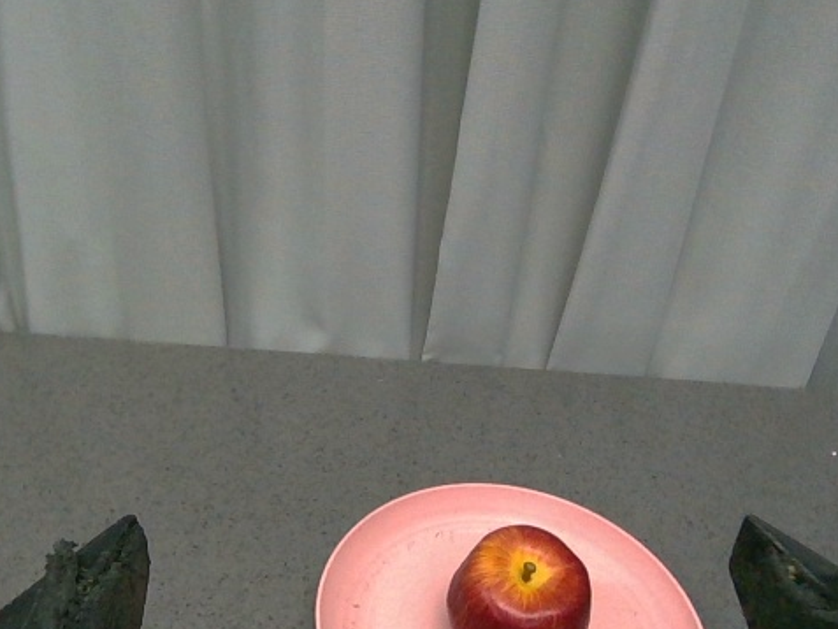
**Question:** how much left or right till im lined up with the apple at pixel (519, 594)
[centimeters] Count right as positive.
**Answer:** 7.0

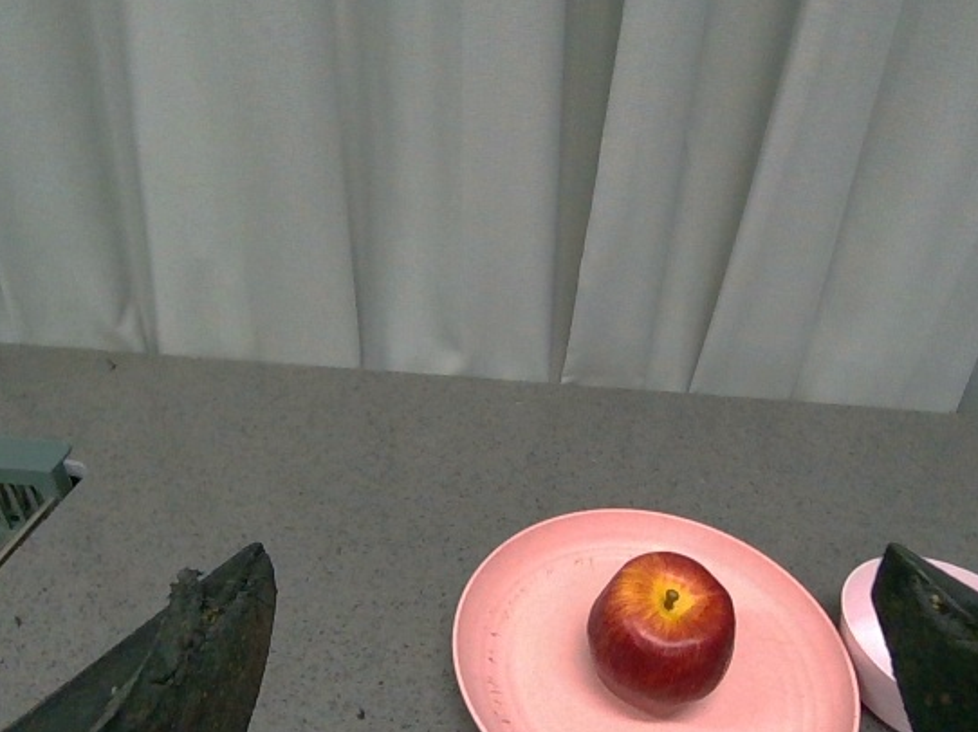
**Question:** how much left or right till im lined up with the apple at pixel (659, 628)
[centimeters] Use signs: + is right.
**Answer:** 7.2

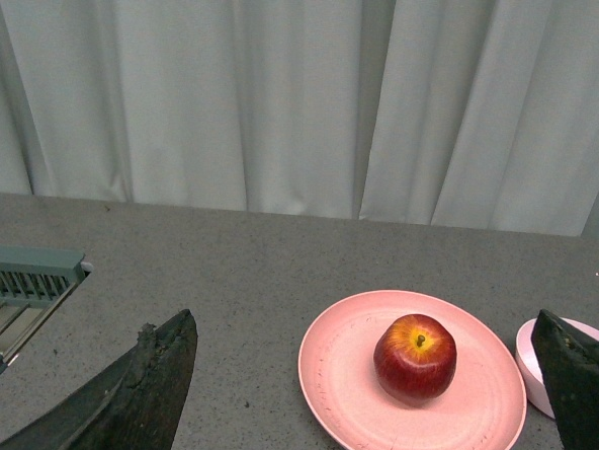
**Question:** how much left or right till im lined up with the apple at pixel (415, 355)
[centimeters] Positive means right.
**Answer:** 7.5

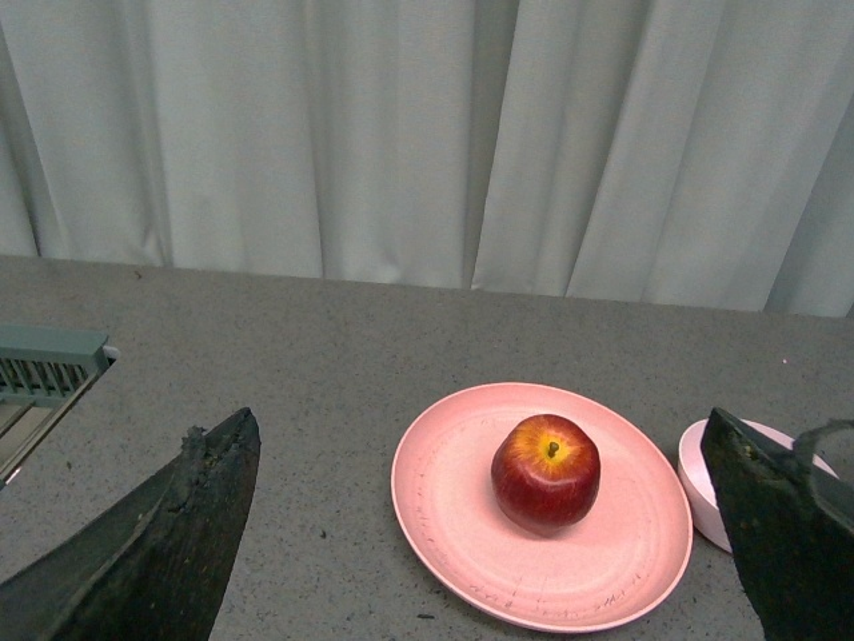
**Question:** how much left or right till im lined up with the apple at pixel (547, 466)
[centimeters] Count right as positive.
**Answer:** 7.5

